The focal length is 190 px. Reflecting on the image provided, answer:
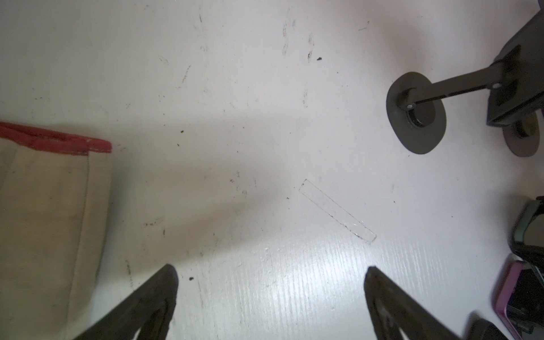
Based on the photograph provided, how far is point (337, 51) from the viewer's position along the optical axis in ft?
0.620

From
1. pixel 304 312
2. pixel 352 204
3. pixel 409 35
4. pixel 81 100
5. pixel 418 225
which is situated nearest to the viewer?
pixel 81 100

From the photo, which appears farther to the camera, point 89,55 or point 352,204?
point 352,204

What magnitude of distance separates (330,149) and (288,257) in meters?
0.097

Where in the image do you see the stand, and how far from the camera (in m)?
[416, 113], 0.203 m

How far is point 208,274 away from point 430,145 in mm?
257

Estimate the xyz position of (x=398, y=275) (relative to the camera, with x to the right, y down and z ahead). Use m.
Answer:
(0.126, 0.099, 0.187)

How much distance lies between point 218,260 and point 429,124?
249 mm

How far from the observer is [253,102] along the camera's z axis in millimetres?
160

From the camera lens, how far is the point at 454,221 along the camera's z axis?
215 millimetres

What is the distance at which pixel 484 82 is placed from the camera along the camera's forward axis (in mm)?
153

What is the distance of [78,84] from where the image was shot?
127 mm

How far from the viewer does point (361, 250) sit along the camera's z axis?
0.582ft

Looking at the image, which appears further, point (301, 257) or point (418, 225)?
point (418, 225)

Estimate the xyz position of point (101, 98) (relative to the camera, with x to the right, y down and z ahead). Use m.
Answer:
(-0.117, -0.045, 0.130)

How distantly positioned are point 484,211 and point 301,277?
249mm

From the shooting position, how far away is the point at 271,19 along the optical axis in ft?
0.563

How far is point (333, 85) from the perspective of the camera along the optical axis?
185 mm
